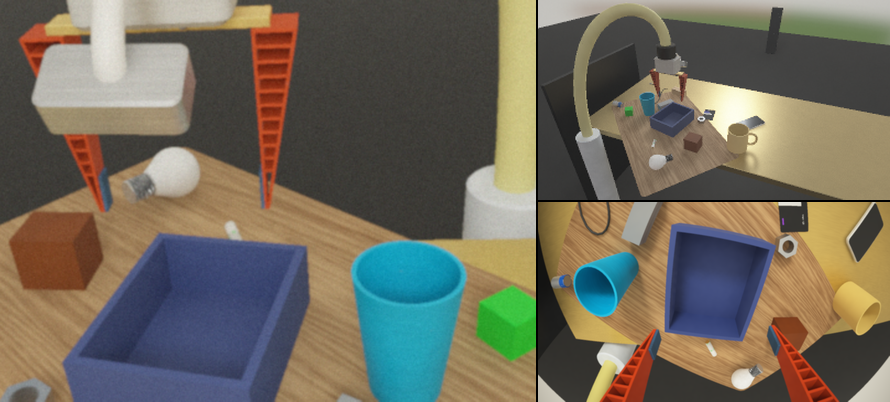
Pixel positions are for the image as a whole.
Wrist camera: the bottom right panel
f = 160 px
Check whether the card at pixel (793, 216) lies at a greater depth than the spot at pixel (787, 320). Answer yes or no. Answer: No
Looking at this photo, would you say the battery at pixel (710, 347) is nearer to the camera than the bin at pixel (713, 281)? Answer yes or no. Answer: No
Along the optical axis, what's the offset from the block at pixel (640, 221) to the bulb at pixel (745, 376)? (in m) Just the number. Answer: 0.161
Is distance camera to the cup at pixel (599, 285) smaller than 0.3 m? Answer yes or no. Answer: Yes
